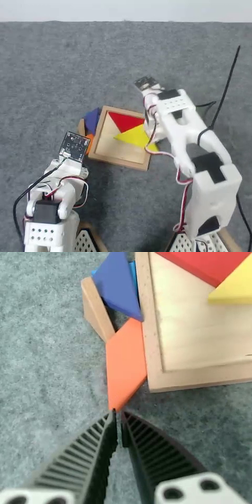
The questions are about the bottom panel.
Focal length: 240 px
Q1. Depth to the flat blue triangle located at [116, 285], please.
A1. Depth: 0.150 m.

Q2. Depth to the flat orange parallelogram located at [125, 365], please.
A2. Depth: 0.139 m.

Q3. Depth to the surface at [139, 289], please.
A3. Depth: 0.150 m.

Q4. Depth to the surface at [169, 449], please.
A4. Depth: 0.093 m.

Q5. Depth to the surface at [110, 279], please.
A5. Depth: 0.152 m.

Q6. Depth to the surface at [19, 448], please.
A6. Depth: 0.148 m.

